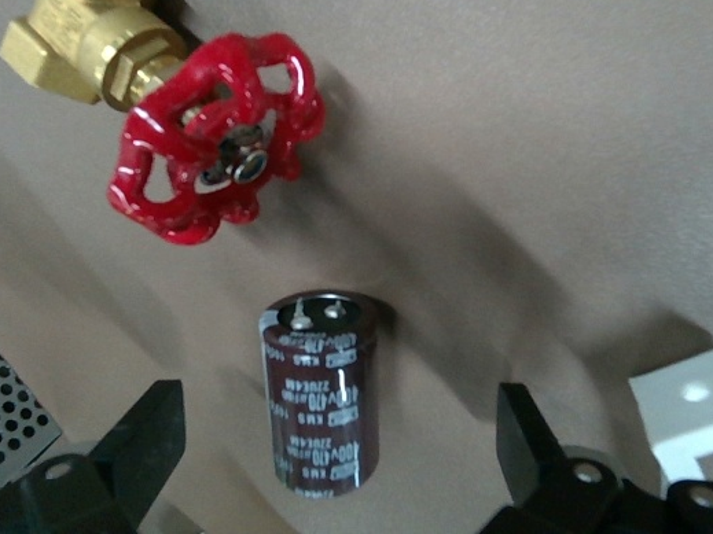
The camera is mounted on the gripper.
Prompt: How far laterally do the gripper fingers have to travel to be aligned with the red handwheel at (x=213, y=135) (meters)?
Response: 0.020 left

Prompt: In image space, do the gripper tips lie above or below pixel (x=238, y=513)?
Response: above

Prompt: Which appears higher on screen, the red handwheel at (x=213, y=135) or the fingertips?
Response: the red handwheel at (x=213, y=135)

